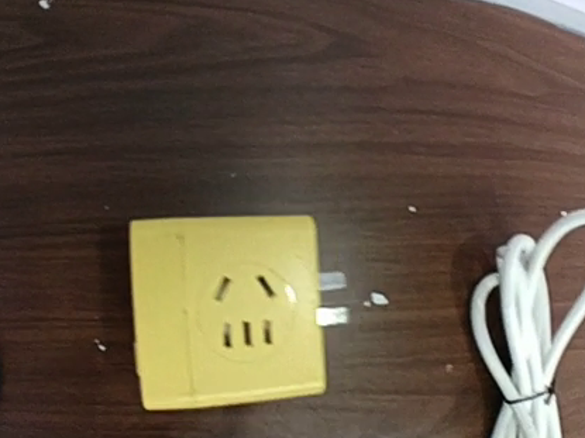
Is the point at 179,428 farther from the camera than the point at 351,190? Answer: No
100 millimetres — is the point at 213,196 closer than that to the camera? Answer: No
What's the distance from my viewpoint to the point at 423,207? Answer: 232 millimetres
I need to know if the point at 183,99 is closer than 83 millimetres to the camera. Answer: No
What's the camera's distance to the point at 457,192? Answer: 239 millimetres
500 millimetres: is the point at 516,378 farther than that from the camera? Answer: No
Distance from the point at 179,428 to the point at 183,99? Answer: 144 millimetres
